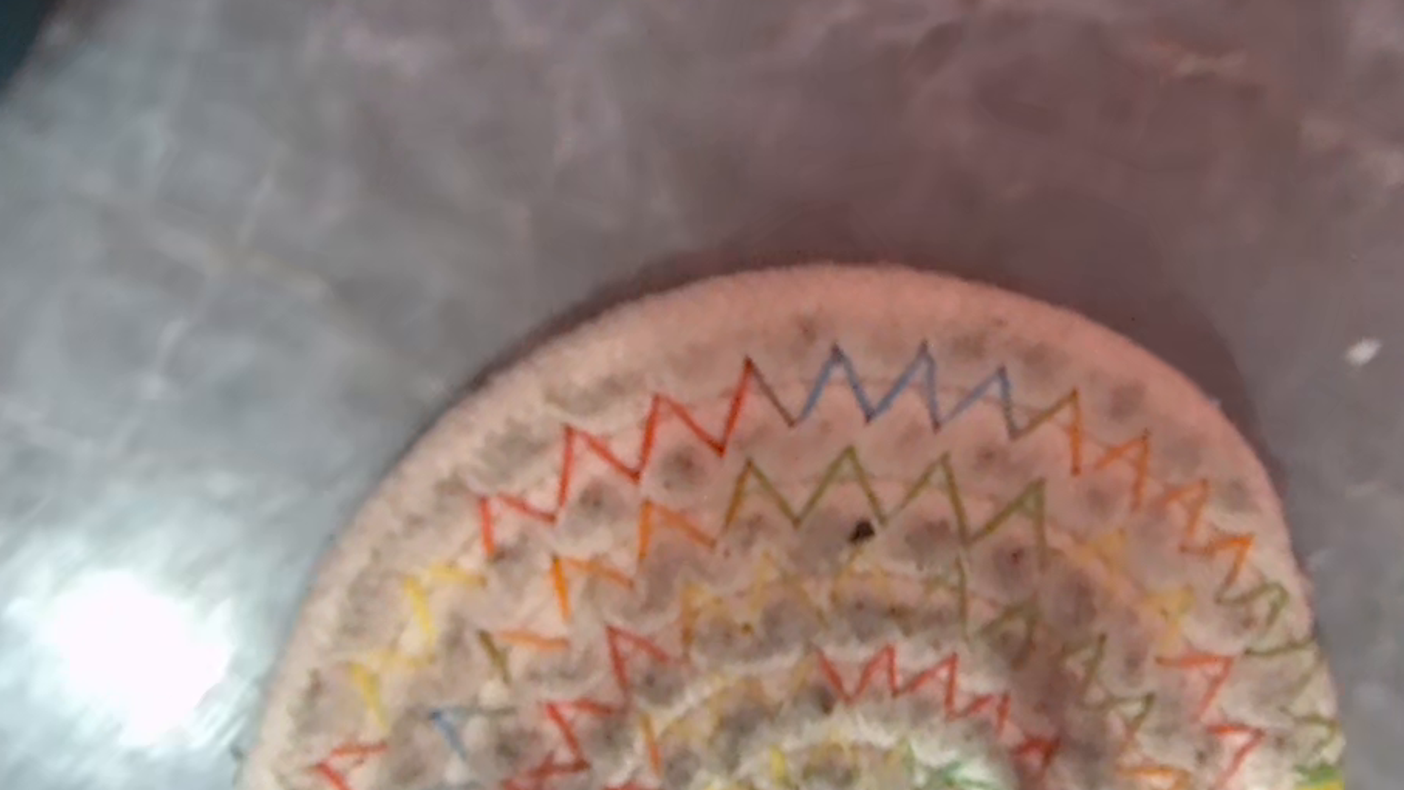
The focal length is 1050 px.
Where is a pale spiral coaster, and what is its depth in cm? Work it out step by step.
Location: (825, 573)
Opposite edges: (257, 741), (1339, 741)
Size in the image = 1339 - 257 = 1082 px
True size ≈ 10.1 cm
Distance from the camera = focal length · true size / size in the image = 1050 · 10.1 / 1082 = 9.8 cm
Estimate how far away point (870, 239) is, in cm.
9.5
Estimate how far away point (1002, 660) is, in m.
0.095
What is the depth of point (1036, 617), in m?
0.095
